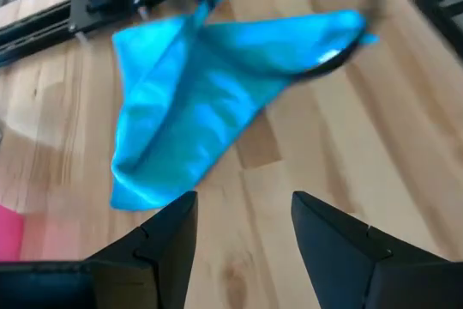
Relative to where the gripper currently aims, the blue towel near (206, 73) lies 3 centimetres to the left and 4 centimetres up.
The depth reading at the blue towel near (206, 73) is 32 centimetres.
